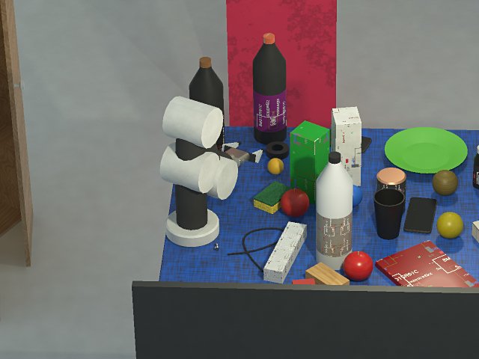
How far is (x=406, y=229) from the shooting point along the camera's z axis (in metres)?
5.292

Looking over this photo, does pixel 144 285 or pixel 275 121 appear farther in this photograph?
pixel 275 121

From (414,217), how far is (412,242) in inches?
3.82

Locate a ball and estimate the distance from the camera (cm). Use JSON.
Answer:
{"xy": [450, 225], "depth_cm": 522.7}

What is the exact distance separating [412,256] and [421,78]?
7.095 feet

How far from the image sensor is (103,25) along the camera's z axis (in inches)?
299.82

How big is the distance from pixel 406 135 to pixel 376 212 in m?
0.445

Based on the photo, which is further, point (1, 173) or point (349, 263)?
point (1, 173)

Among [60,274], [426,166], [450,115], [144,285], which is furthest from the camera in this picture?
[450,115]

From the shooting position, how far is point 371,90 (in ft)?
23.682

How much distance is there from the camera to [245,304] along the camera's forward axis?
4.657 metres

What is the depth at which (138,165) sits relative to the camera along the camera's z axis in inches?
270.69

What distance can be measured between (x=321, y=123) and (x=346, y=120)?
1608 mm

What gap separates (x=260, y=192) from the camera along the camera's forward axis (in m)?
5.399

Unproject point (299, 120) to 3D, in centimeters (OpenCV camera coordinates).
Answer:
(19.8, -19.6, 696.9)

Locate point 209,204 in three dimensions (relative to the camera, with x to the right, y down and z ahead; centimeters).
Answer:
(-7.6, 6.4, 541.1)

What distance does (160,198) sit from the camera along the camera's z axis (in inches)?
264.62

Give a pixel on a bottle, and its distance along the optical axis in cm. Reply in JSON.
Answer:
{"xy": [269, 93], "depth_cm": 553.6}

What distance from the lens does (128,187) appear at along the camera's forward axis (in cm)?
677.6
